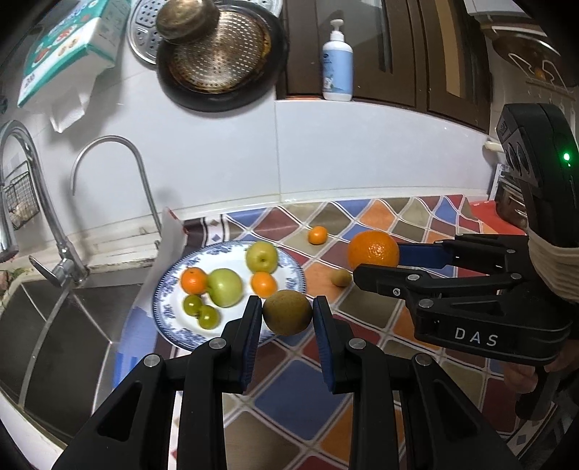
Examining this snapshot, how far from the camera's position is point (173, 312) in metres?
0.257

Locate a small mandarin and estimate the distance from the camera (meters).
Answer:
[317,235], 0.379 meters

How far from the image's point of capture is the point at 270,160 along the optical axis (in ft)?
1.302

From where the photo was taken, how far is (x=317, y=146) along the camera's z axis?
15.53 inches

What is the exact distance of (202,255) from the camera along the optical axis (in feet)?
1.184

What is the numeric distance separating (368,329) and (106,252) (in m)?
0.562

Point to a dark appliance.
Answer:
(510, 203)

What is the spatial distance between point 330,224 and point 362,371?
390 millimetres

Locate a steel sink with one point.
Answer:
(54,344)

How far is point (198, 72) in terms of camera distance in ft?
0.814

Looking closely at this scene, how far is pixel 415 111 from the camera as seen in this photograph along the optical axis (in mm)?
429

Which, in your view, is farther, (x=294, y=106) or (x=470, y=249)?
(x=294, y=106)

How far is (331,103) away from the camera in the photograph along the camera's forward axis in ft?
1.149

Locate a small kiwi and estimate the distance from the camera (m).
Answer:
(341, 277), 0.295 m

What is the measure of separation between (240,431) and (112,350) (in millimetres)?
238

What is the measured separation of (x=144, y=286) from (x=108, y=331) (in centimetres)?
12.1

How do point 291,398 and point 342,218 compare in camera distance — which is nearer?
point 291,398

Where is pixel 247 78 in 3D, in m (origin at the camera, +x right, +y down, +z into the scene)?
(-0.062, -0.262, 0.273)

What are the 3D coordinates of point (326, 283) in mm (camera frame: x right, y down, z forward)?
(56, 54, 307)

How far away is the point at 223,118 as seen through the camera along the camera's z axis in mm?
337

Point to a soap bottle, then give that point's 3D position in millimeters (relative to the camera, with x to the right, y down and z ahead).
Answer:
(337, 62), at (96, -346, 305)

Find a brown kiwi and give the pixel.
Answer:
(288, 313)

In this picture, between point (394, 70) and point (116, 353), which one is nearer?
point (116, 353)
